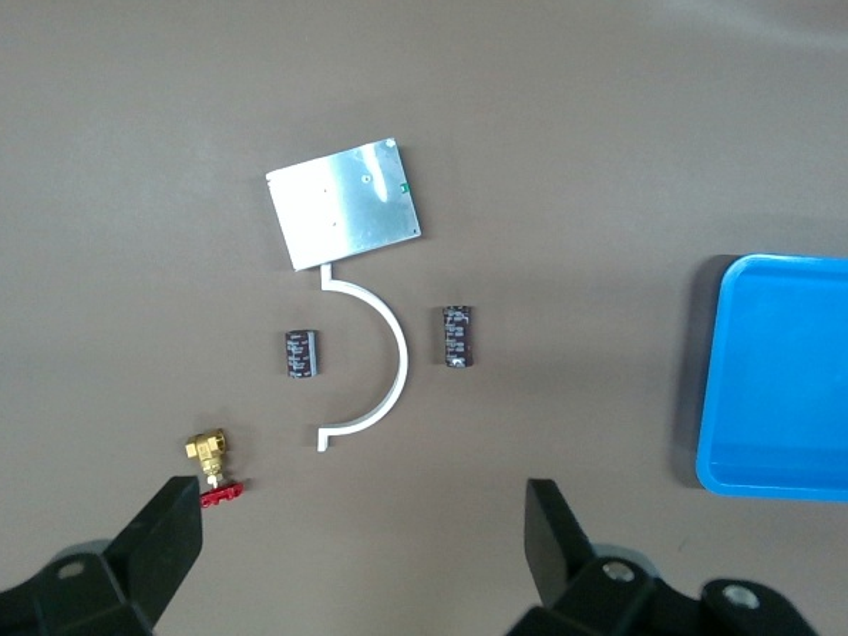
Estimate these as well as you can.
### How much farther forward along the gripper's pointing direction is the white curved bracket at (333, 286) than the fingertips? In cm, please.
40.3 centimeters

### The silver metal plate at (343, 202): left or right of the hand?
left

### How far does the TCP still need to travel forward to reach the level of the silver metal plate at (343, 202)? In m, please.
0.384 meters

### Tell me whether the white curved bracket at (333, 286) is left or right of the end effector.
left

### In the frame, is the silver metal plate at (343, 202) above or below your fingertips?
above

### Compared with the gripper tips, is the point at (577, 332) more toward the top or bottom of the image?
top

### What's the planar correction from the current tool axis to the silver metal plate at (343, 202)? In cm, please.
left: 4.2 centimeters, up: 12.4 centimeters

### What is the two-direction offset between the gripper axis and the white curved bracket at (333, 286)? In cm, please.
left: 5.5 centimeters, up: 4.1 centimeters

